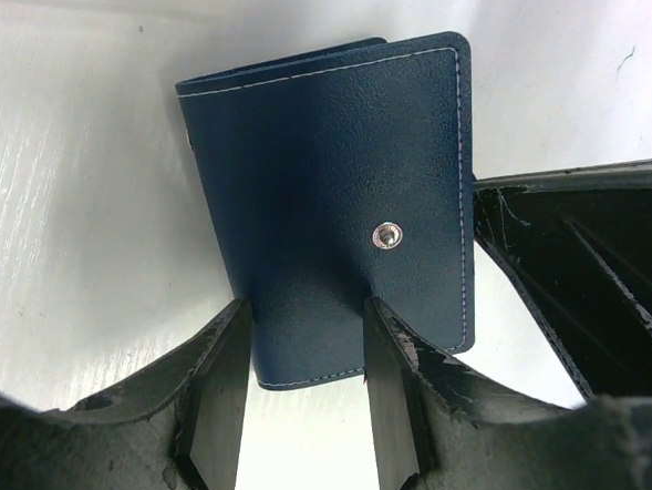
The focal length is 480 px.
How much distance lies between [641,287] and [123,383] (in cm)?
10.6

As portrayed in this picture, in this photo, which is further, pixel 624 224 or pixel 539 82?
pixel 539 82

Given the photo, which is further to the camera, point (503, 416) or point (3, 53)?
point (3, 53)

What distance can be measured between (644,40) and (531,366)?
0.184m

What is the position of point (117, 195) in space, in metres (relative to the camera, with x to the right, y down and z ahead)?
(-0.060, -0.014, 0.135)

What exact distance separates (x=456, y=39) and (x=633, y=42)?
0.176 m

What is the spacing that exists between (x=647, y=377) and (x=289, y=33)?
0.133m

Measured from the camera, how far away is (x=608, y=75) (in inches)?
9.61

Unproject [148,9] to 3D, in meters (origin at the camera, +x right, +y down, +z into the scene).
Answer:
(-0.048, -0.064, 0.128)

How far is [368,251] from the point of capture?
0.147 metres

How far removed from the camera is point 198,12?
0.135 m

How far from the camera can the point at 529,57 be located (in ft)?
0.691

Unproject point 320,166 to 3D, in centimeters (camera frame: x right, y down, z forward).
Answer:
(-0.2, -2.2, 13.6)

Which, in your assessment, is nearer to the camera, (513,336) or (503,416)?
(503,416)

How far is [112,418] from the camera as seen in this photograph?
59 mm

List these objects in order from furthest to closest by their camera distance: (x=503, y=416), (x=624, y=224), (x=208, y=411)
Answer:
1. (x=624, y=224)
2. (x=208, y=411)
3. (x=503, y=416)

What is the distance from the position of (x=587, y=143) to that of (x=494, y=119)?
0.074m

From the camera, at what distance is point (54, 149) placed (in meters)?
0.124

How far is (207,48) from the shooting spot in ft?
0.454

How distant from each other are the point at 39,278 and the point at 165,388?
74 mm

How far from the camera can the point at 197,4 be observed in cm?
13.4

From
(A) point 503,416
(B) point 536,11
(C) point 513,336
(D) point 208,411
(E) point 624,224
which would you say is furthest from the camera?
(C) point 513,336

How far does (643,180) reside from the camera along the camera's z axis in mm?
100
